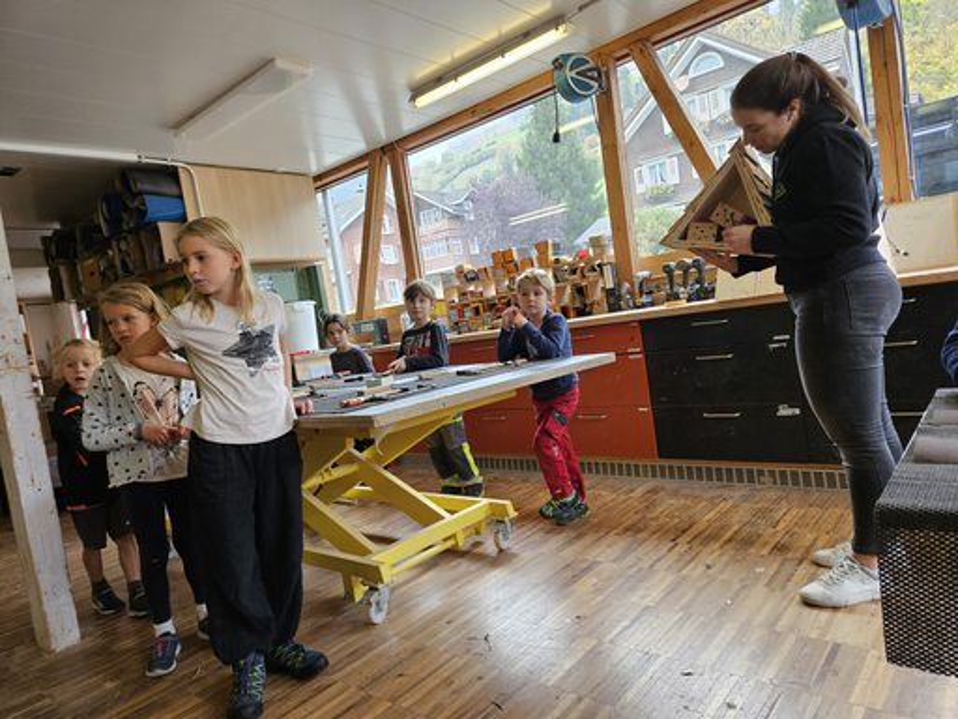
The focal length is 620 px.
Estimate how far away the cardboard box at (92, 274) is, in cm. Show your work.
Edges: (88, 258), (95, 291)
Actual size ≈ 30.6 cm
Apparent size = √((95 - 88)² + (291 - 258)²) = 34 px
Depth = focal length · actual size / apparent size = 620 · 30.6 / 34 = 558.0 cm
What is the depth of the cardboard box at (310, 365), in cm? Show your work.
Edges: (293, 368), (331, 362)
Actual size ≈ 27.4 cm
Apparent size = √((331 - 293)² + (368 - 362)²) = 38 px
Depth = focal length · actual size / apparent size = 620 · 27.4 / 38 = 447.1 cm
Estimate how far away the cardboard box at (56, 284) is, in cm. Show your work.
Edges: (53, 267), (59, 302)
Actual size ≈ 35.9 cm
Apparent size = √((59 - 53)² + (302 - 267)²) = 36 px
Depth = focal length · actual size / apparent size = 620 · 35.9 / 36 = 618.3 cm
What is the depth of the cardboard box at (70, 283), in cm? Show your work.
Edges: (66, 261), (73, 299)
Actual size ≈ 37.4 cm
Apparent size = √((73 - 66)² + (299 - 261)²) = 39 px
Depth = focal length · actual size / apparent size = 620 · 37.4 / 39 = 594.6 cm
